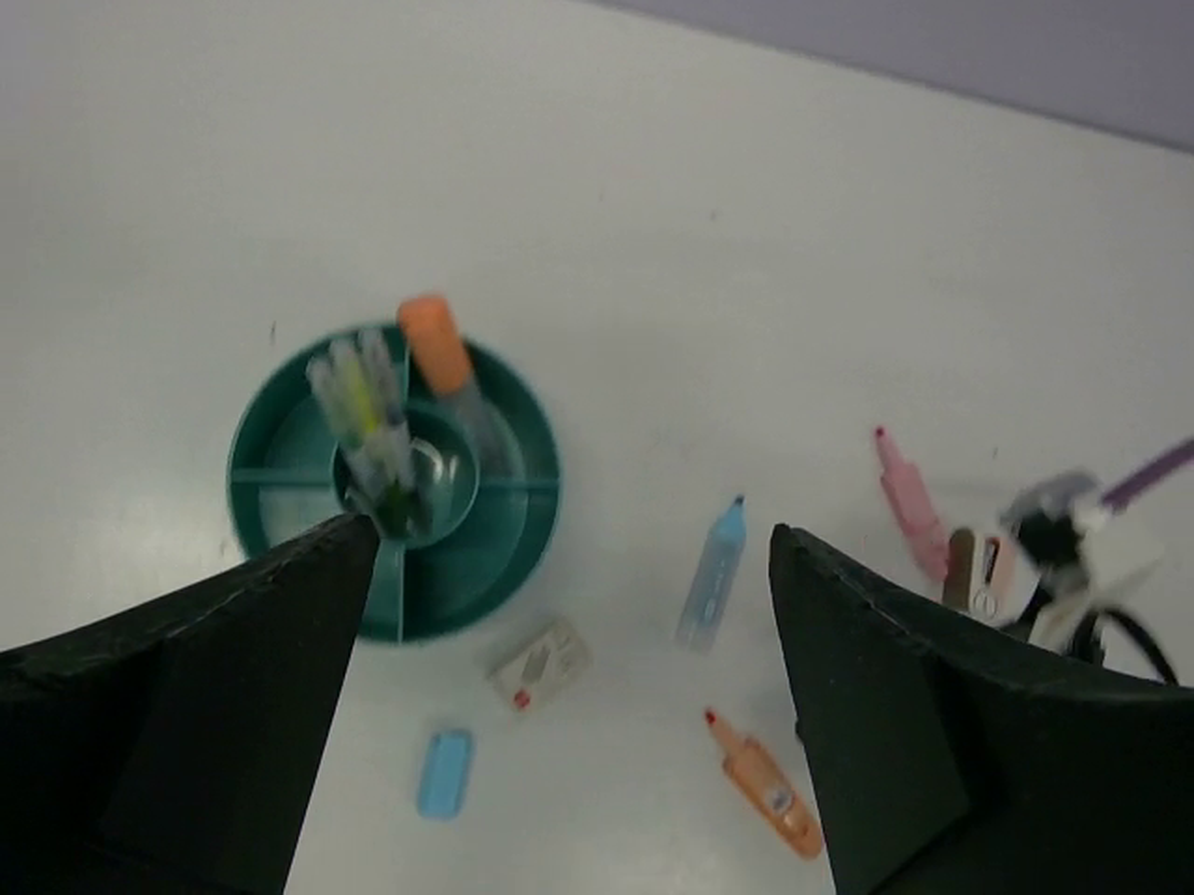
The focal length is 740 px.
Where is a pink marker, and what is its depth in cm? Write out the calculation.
Position in the image: (907, 524)
Opposite edges: (876, 427), (945, 578)
Apparent size = √((945 − 876)² + (578 − 427)²) = 166 px
Actual size ≈ 11.6 cm
Depth = focal length × actual size / apparent size = 740 × 11.6 / 166 = 51.7 cm
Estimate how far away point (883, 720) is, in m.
0.091
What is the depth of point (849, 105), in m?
0.560
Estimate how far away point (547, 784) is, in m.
0.422
